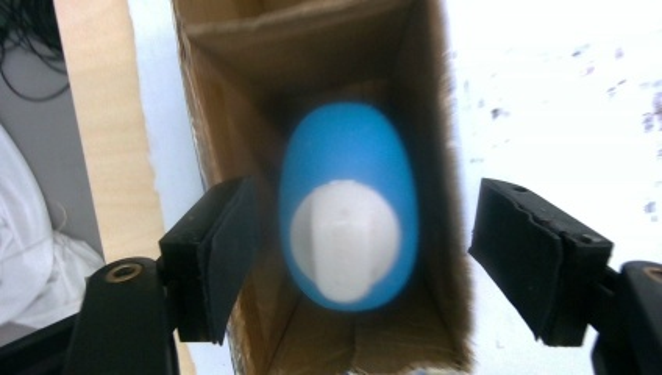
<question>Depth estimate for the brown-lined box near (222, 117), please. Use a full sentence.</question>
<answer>The distance from the camera to the brown-lined box near (222, 117) is 0.150m.</answer>
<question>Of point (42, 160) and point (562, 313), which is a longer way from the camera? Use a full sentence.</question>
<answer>In terms of distance to the camera, between point (42, 160) and point (562, 313) the larger belongs to point (42, 160).</answer>
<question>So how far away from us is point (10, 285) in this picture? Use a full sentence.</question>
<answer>The camera sees point (10, 285) at a depth of 1.020m.</answer>
